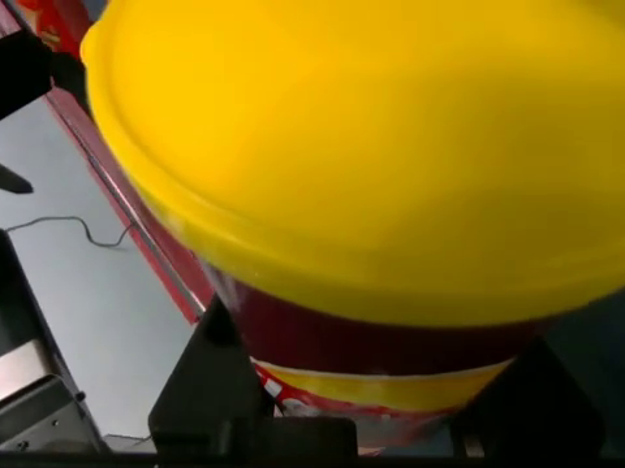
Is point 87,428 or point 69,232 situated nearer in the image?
point 87,428

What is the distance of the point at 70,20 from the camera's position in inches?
19.39

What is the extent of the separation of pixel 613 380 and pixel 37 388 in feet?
1.746

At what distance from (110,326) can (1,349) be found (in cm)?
88.1

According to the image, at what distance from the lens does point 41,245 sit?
146.7cm

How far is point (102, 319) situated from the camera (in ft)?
4.293

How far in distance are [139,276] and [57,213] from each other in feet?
1.441

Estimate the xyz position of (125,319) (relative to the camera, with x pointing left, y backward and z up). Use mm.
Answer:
(566, -1301, -259)

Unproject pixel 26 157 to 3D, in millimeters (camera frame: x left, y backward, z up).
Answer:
(1112, -1671, 296)

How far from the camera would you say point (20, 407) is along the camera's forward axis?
445 mm

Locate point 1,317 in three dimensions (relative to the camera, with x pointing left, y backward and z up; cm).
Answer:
(35.4, -49.0, -9.6)

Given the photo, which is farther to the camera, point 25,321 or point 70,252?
point 70,252

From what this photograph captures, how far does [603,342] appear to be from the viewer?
1.054 feet

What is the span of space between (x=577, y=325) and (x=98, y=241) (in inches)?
57.48

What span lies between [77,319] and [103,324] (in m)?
0.090

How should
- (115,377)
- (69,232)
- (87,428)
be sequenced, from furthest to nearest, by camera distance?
1. (69,232)
2. (115,377)
3. (87,428)

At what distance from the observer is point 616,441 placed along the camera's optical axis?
0.933ft

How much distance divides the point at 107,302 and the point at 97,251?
19.9 centimetres

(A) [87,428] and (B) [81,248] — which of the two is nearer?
(A) [87,428]

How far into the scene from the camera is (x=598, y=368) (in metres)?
0.310

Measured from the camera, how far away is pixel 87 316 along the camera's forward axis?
131.8 cm

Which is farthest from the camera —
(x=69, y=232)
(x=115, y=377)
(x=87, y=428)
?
(x=69, y=232)

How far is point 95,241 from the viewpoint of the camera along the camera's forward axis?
1.455 meters
